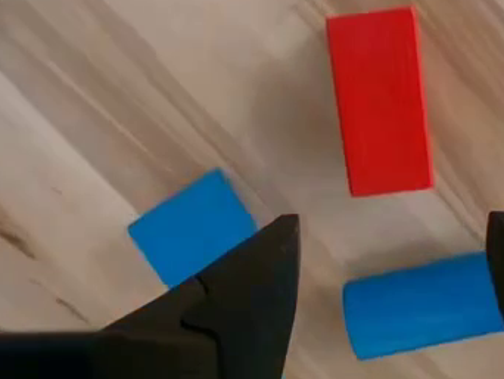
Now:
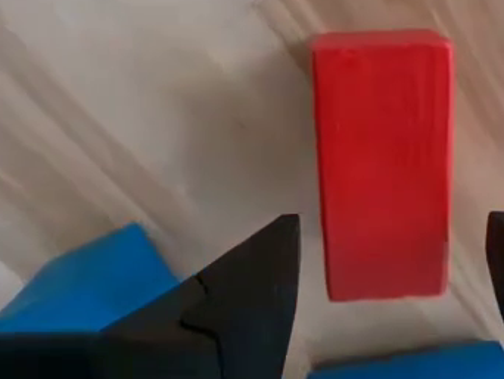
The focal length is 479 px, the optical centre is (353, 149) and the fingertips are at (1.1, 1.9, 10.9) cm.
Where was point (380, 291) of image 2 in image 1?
[387, 187]
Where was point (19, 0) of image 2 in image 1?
[146, 18]
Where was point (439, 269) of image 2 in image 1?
[427, 170]
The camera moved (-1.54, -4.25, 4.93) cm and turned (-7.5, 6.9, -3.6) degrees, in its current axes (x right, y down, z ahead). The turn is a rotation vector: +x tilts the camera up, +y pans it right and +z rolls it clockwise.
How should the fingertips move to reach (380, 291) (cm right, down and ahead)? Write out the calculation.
Same point in image 1: (387, 187)
Lens distortion: small
Corrected for the turn = (387, 187) rotated by (7.5, -6.9, 3.6) degrees = (329, 124)
Disparity in y = 124 - 291 = -167 px
Pixels from centre = 124 - 149 = -25 px
Depth = (focal length * move down - pixels from centre * move ahead) / disparity = (479 * (-4.25) - (-25) * 4.93) / (-167) = (-2035.75 - (-123.25)) / (-167) = -1912.5 / (-167) = 11.5 cm
Right of the camera = (x - centre x) * depth / focal length = (380 - 353) * 11.5 / 479 = 0.6 cm
Down from the camera = (y - centre y) * depth / focal length = (291 - 149) * 11.5 / 479 = 3.4 cm
From the fingertips = (right, down, depth) - fingertips = (0.6, 3.4, 11.5) - (1.1, 1.9, 10.9) = (-0.5, 1.5, 0.6) cm
Between the fingers? maybe
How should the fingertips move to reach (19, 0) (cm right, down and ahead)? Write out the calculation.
Same point in image 1: (146, 18)
Lens distortion: small
Corrected for the turn = (146, 18) rotated by (7.5, -6.9, 3.6) degrees = (73, -80)
Disparity in y = -80 - 0 = -80 px
Pixels from centre = -80 - 149 = -229 px
Depth = (focal length * move down - pixels from centre * move ahead) / disparity = (479 * (-4.25) - (-229) * 4.93) / (-80) = (-2035.75 - (-1128.97)) / (-80) = -906.78 / (-80) = 11.3 cm
Right of the camera: about -8.0 cm
Down from the camera: about -3.6 cm
From the fingertips = (right, down, depth) - fingertips = (-8.0, -3.6, 11.3) - (1.1, 1.9, 10.9) = (-9.1, -5.5, 0.4) cm
Between the fingers? no
